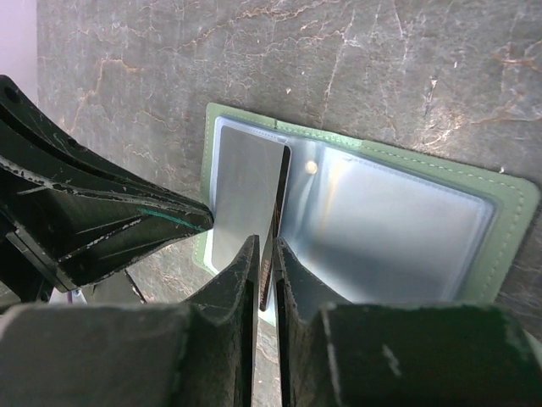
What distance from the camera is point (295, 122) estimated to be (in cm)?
15.5

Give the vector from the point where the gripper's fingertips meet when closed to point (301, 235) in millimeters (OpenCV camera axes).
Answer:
(17, -3, 7)

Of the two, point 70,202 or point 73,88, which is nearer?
point 70,202

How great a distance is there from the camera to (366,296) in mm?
135

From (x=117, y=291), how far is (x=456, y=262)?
0.33 m

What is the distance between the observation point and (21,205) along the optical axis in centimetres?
14.5

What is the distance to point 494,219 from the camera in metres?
0.10

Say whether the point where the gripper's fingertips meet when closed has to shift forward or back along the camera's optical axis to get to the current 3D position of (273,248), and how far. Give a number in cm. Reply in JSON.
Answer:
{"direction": "back", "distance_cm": 2.0}

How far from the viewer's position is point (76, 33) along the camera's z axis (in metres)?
0.36

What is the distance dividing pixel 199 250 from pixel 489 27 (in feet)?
0.62

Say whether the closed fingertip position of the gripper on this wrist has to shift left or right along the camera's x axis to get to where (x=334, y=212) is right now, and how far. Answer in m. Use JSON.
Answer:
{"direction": "right", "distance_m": 0.030}

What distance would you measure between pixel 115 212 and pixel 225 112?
81mm

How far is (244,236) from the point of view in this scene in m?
0.18

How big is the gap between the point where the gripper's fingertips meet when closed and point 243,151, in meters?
0.06

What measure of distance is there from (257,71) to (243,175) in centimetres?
5.4

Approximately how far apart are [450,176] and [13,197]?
0.569 feet

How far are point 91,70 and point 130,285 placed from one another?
22.3 centimetres

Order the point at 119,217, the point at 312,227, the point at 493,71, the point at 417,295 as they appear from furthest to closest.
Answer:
1. the point at 119,217
2. the point at 312,227
3. the point at 417,295
4. the point at 493,71

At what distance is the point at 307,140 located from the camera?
0.15 metres

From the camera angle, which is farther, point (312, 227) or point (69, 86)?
point (69, 86)

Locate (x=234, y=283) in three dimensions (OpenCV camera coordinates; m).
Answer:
(-0.010, 0.022, 0.092)

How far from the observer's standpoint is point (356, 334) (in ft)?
0.10

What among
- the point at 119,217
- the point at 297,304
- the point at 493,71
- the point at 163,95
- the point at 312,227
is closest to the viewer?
the point at 297,304

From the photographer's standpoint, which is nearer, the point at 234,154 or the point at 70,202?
the point at 70,202

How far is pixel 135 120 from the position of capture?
0.909ft

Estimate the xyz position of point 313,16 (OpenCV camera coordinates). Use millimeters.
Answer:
(19, -81, 142)

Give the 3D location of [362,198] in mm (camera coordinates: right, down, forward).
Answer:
(37, -2, 133)
